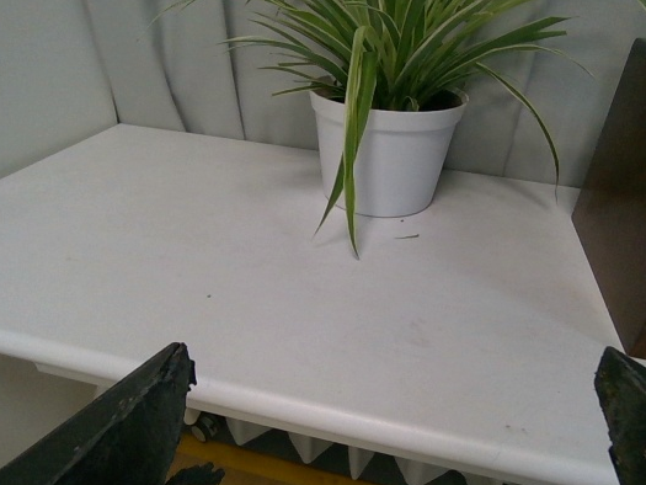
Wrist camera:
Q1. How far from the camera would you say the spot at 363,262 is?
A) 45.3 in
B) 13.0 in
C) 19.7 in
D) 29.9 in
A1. C

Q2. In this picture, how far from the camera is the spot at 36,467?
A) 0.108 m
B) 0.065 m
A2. B

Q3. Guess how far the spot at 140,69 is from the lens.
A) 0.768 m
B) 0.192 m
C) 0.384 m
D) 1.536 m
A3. A

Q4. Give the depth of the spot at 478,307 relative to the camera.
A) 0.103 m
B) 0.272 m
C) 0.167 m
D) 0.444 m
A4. D

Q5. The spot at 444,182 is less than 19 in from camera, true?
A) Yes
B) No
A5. B

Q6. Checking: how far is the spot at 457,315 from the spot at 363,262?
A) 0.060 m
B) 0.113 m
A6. B

